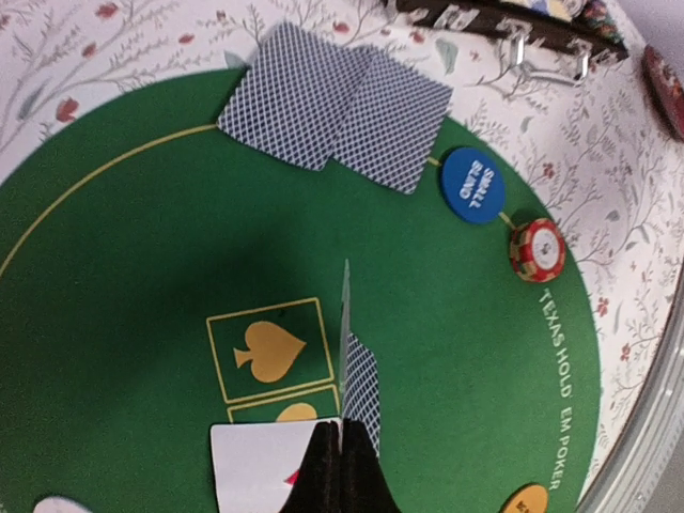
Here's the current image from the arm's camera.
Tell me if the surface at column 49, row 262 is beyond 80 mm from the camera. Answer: yep
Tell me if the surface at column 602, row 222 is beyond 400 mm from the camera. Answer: nope
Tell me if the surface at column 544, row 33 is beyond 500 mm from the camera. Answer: nope
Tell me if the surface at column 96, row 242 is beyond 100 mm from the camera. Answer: yep
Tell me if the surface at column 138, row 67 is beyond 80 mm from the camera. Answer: yep
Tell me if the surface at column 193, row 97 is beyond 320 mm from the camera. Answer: nope
